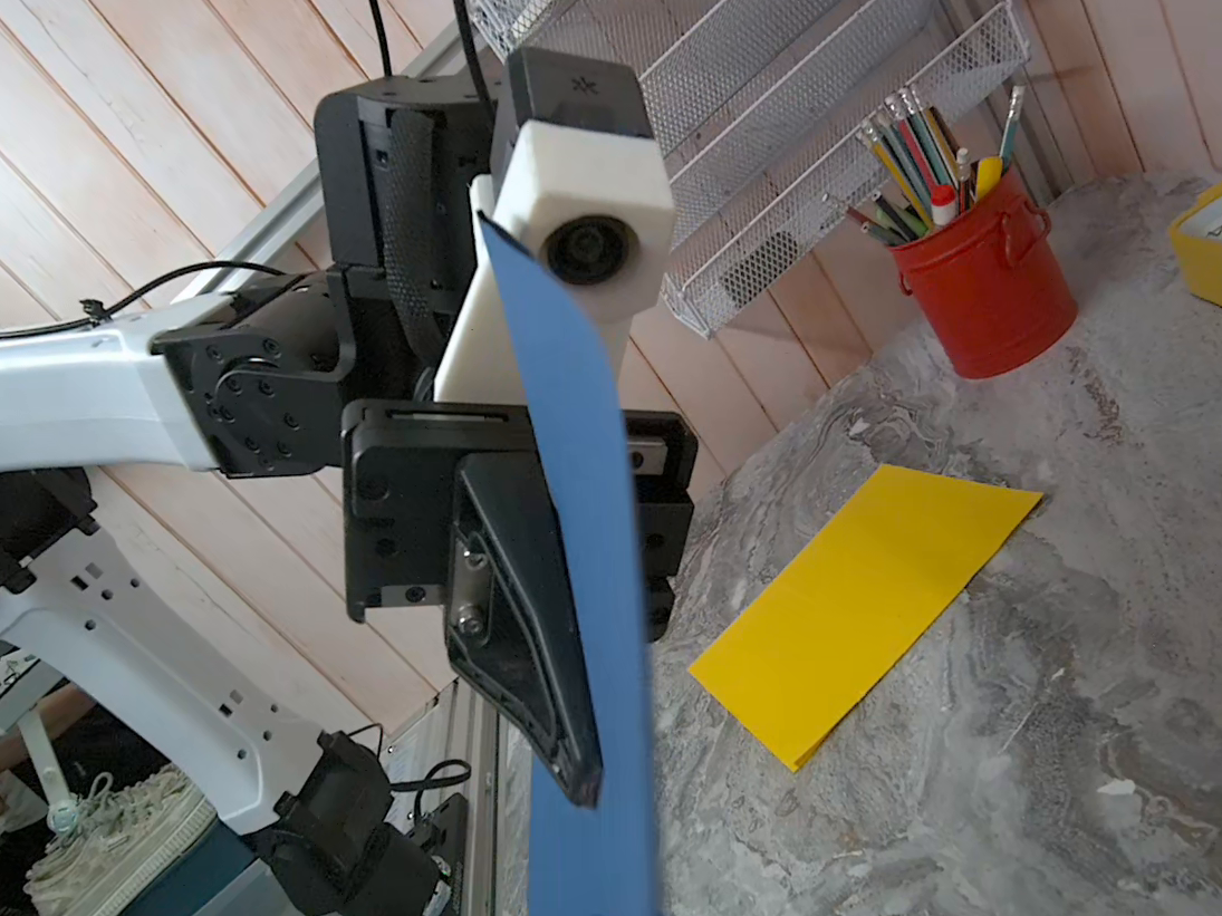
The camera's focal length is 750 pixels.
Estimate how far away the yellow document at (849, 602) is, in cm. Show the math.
Physical span ≈ 20.7 cm
Edges: (741, 722), (959, 481)
Span in pixels = √((959 - 741)² + (722 - 481)²) = 325 px
Distance from the camera = focal length × physical span / span in pixels = 750 × 20.7 / 325 = 47.8 cm
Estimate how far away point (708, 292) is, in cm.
60.5
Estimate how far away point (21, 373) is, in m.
0.314
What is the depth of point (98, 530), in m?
0.419
